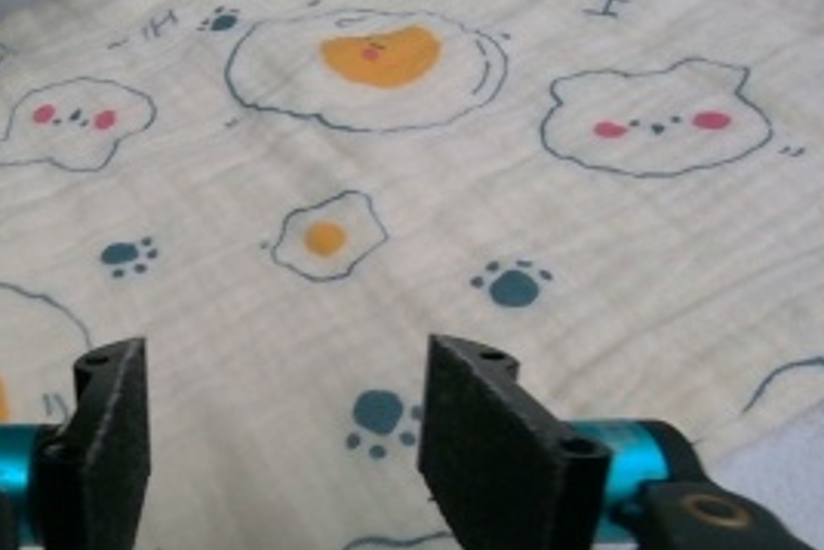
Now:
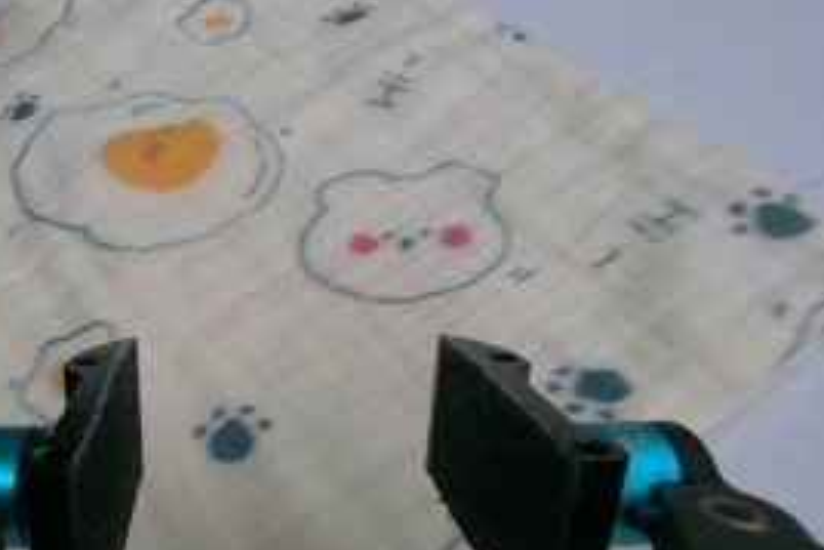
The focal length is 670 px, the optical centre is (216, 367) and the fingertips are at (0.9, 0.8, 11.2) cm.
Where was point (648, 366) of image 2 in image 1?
out of view
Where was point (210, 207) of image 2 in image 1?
[439, 101]
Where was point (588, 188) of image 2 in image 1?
out of view
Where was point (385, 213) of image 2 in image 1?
[627, 104]
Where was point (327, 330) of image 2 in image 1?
[590, 200]
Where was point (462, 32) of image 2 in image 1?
out of view
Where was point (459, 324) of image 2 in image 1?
[735, 193]
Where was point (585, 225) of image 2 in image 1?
out of view
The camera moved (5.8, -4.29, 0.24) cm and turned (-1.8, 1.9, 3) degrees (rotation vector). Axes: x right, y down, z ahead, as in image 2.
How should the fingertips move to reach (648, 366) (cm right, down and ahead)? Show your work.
Match in image 1: out of view, so can't triangulate
Estimated depth ~ 14.6 cm
Right of the camera = (x - centre x) * depth / focal length = (648 - 216) * 14.6 / 670 = 9.4 cm
Down from the camera = (y - centre y) * depth / focal length = (366 - 367) * 14.6 / 670 = 0.0 cm
Offset = (right, down, depth) - fingertips = (9.4, 0.0, 14.6) - (0.9, 0.8, 11.2) = (8.5, -0.8, 3.4) cm
If I closed now, would that point be between the fingertips? no
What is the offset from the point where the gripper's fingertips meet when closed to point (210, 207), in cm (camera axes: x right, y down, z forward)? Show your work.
Match in image 1: (439, 101)
Lens distortion: small
Without the rotation = (439, 101) rotated by (1.8, -1.9, -3) degrees = (403, 68)
Parallax in x = 403 - 210 = 193 px
Pixels from centre = 403 - 216 = 187 px
Depth = (focal length * move right - pixels from centre * move ahead) / parallax = (670 * 5.8 - 187 * 0.24) / 193 = (3886 - 44.88) / 193 = 3841.12 / 193 = 19.9 cm
Right of the camera = (x - centre x) * depth / focal length = (210 - 216) * 19.9 / 670 = -0.2 cm
Down from the camera = (y - centre y) * depth / focal length = (207 - 367) * 19.9 / 670 = -4.8 cm
Offset = (right, down, depth) - fingertips = (-0.2, -4.8, 19.9) - (0.9, 0.8, 11.2) = (-1.1, -5.6, 8.7) cm
If I closed now, would that point be between the fingertips? no
